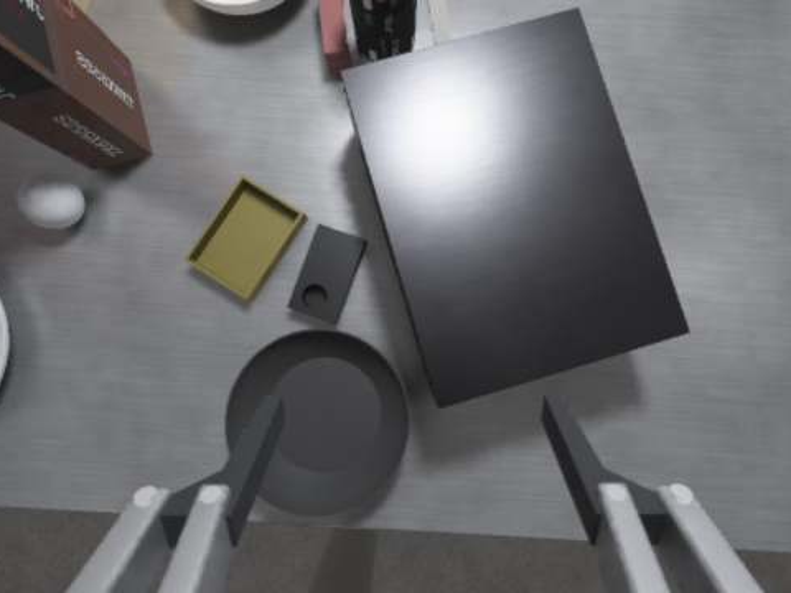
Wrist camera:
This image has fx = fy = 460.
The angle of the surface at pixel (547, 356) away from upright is 90°.
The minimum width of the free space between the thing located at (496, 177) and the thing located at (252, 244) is 58 millimeters.
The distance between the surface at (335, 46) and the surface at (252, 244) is 175 millimeters.
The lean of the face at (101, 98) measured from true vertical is 0°.
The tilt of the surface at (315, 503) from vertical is 33°.
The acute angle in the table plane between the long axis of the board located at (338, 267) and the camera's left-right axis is 71°.
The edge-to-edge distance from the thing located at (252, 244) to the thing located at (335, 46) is 117 millimeters.
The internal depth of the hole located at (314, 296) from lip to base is 12 millimeters.
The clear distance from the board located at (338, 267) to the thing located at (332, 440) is 13 millimeters.
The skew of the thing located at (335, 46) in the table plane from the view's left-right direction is 83°.
